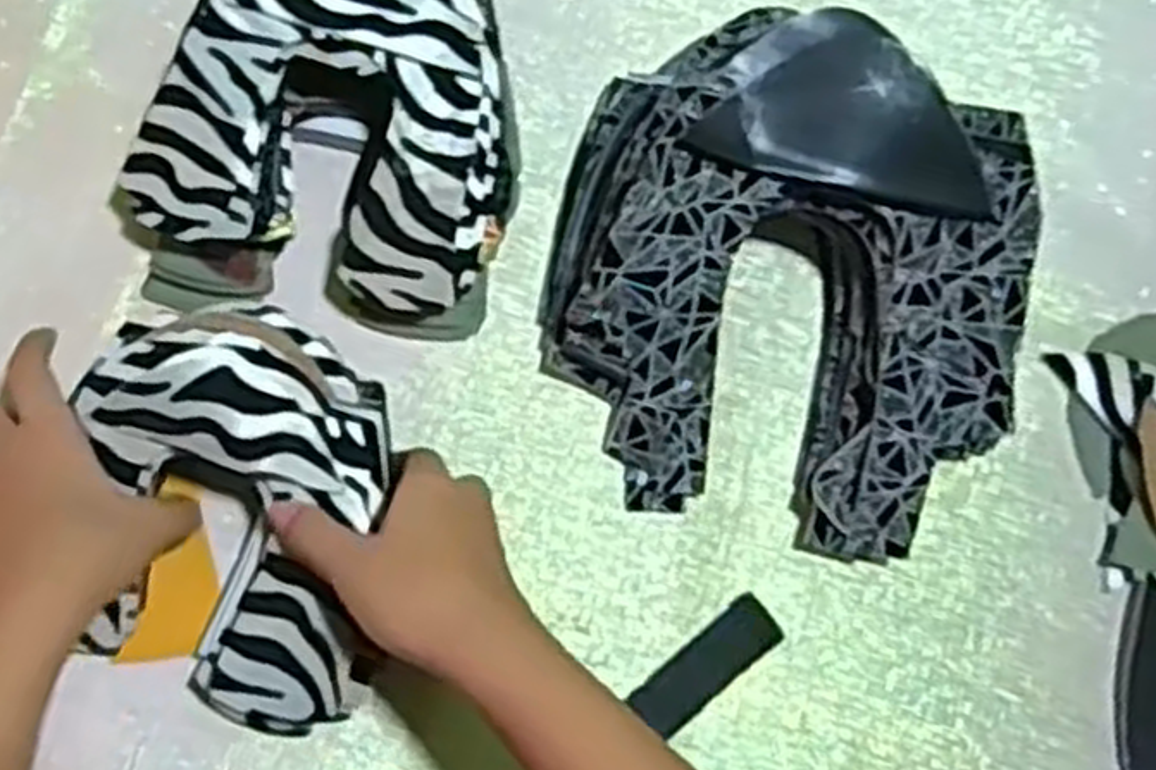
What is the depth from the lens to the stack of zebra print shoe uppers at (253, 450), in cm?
53.1
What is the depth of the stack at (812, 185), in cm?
55.2
